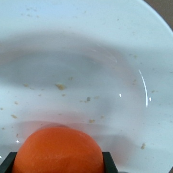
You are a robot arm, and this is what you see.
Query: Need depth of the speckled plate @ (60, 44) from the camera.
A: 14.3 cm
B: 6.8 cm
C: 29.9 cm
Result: A
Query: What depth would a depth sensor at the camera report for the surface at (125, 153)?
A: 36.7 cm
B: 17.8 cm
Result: B
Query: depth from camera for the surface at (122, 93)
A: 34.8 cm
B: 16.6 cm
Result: B
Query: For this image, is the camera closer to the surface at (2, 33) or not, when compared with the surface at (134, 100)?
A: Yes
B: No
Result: A
